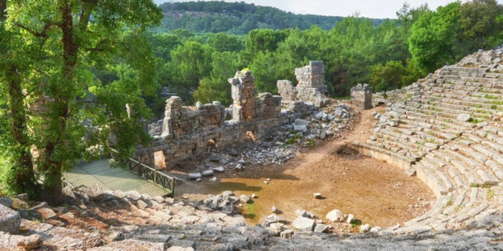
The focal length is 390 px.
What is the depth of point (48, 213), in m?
7.730
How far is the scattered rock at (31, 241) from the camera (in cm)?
510.2
